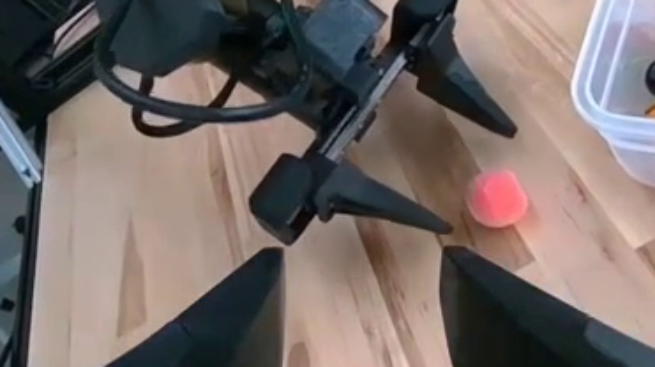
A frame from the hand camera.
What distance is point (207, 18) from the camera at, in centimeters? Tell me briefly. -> The depth of point (207, 18) is 26.5 centimeters.
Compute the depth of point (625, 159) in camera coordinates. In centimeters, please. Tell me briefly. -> The range from the camera to point (625, 159) is 27.7 centimeters.
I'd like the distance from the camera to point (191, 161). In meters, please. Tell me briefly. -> Point (191, 161) appears at a camera distance of 0.511 meters.
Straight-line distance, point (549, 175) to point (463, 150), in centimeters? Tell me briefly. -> The segment joining point (549, 175) and point (463, 150) has a length of 5.8 centimeters.
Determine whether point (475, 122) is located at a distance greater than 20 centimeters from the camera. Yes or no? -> yes
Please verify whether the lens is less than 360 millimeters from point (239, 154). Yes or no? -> no
